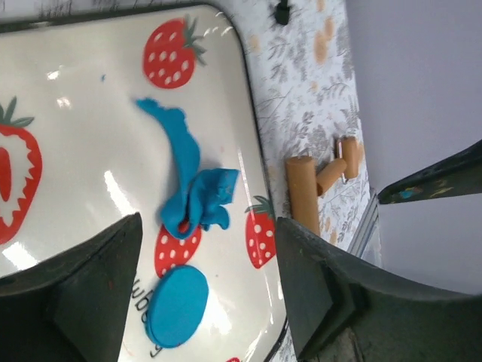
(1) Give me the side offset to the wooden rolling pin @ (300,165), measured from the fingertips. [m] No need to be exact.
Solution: right 0.10 m
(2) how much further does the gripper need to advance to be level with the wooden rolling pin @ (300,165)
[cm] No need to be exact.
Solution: approx. 17 cm
